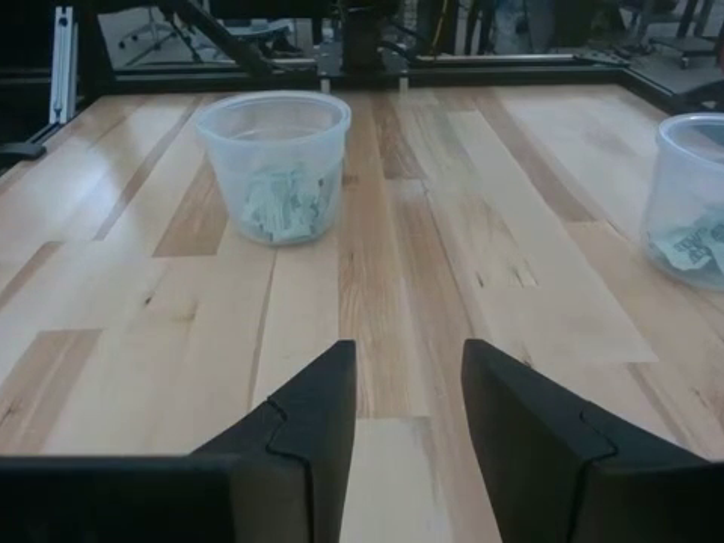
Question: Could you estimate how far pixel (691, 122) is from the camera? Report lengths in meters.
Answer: 0.331 meters.

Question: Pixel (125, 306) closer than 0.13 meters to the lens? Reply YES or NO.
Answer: NO.

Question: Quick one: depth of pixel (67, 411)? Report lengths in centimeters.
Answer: 24.2 centimeters.

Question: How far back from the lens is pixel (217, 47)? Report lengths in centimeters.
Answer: 66.1 centimeters.

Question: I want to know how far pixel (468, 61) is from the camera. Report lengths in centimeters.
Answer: 72.2 centimeters.

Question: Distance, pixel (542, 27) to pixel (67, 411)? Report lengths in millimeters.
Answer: 3791 millimeters.

